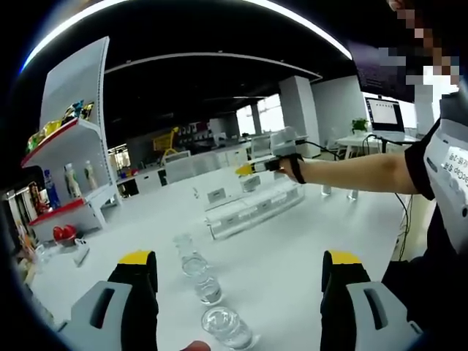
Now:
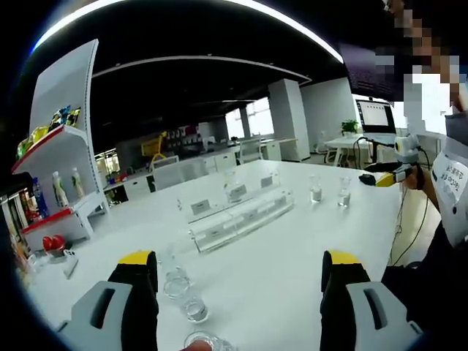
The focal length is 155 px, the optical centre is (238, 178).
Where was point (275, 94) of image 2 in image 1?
[286, 91]
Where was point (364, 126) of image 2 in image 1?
[373, 124]
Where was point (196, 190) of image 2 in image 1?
[209, 183]
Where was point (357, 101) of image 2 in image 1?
[366, 99]
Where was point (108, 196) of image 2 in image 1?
[119, 190]
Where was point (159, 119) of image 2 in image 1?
[170, 115]
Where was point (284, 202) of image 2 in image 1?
[296, 194]
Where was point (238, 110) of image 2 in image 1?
[249, 106]
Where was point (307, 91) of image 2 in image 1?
[318, 89]
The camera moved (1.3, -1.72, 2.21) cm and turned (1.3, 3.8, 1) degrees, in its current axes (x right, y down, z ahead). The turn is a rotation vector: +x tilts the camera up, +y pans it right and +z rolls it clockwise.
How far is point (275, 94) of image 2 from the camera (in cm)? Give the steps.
In image 1: (286, 91)
Lens distortion: too large to triangulate
Depth ≈ 416.7 cm
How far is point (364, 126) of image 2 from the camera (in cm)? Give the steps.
In image 1: (373, 124)
Lens distortion: too large to triangulate
Depth ≈ 68.0 cm
